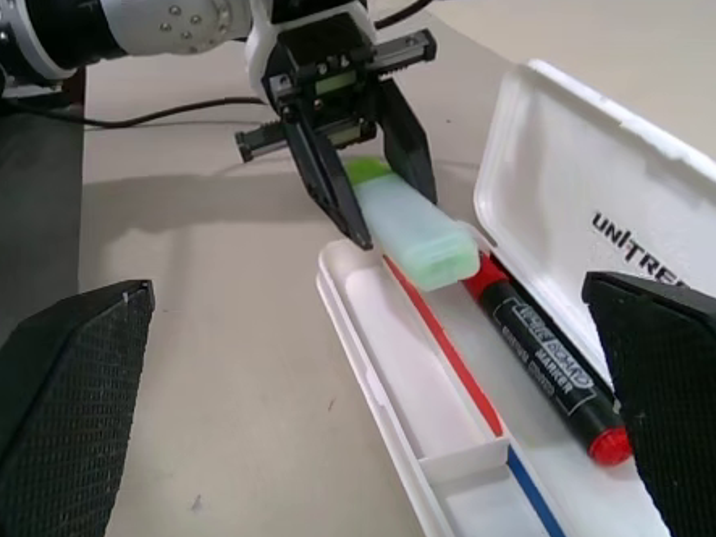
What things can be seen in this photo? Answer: Robot grippers, pale green block, open white case, marker, cable, table
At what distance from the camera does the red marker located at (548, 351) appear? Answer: 26.0 cm
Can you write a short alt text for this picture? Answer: A black robot gripper holds a pale green block above an open white case with a marker in it.
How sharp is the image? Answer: Slightly soft and grainy
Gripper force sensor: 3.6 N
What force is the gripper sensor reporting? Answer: The gripper force sensor reports 3.6 N.
